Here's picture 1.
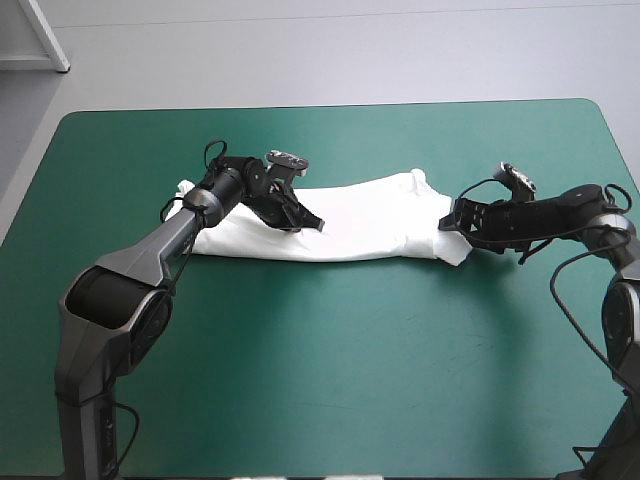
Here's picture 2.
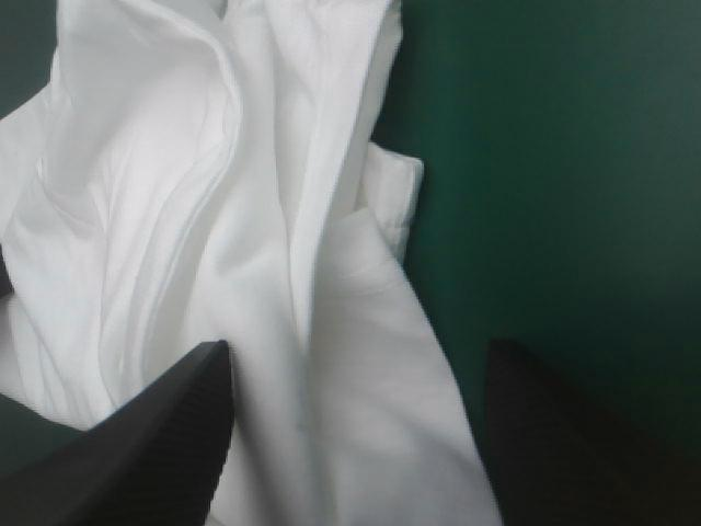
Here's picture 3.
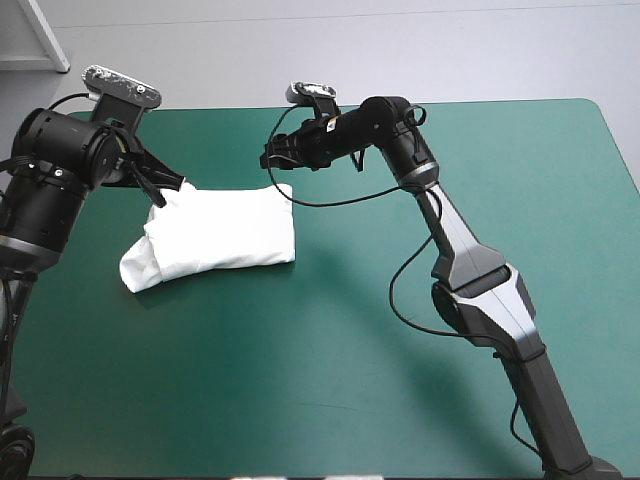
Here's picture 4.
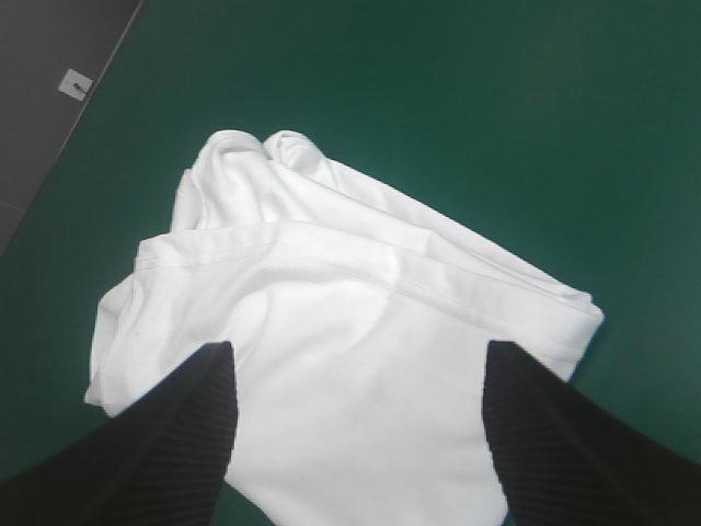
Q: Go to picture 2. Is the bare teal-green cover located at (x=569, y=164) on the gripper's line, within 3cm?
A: Nope
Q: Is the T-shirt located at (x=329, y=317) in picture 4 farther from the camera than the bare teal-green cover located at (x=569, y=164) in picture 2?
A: Yep
